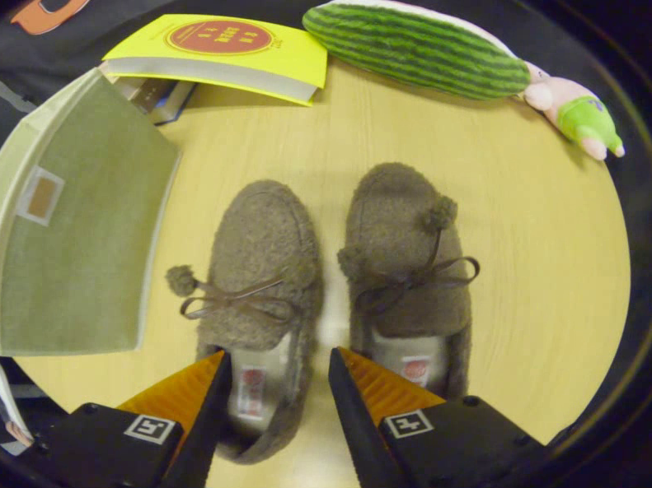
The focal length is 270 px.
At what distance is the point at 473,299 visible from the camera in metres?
0.20

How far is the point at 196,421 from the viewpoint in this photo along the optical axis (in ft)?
0.21

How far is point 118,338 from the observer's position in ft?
0.59

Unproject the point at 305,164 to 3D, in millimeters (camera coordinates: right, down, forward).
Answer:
(-18, -89, 251)

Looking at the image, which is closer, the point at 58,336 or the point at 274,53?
the point at 58,336

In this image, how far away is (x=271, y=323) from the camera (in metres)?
0.14

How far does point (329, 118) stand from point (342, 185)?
108 mm

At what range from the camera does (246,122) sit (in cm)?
28.0

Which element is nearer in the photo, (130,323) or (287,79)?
(130,323)

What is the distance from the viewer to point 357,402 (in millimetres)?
87

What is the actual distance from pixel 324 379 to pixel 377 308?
0.09 meters

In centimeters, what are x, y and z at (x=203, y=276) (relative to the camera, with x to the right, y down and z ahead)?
(-10.9, 3.4, 21.9)

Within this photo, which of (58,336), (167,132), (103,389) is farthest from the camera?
(167,132)

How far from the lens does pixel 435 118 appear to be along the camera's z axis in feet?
0.88

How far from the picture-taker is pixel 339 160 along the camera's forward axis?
25.1cm

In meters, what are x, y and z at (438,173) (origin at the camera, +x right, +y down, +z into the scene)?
(0.117, -0.080, 0.241)

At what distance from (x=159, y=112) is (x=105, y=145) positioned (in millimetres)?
166

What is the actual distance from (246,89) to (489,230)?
308 millimetres

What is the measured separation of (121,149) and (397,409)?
0.944 ft

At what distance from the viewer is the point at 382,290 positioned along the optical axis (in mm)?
154

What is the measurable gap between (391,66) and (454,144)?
12.9 cm

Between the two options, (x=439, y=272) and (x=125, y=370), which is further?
(x=125, y=370)

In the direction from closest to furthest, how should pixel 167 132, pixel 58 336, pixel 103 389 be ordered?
pixel 58 336 < pixel 103 389 < pixel 167 132
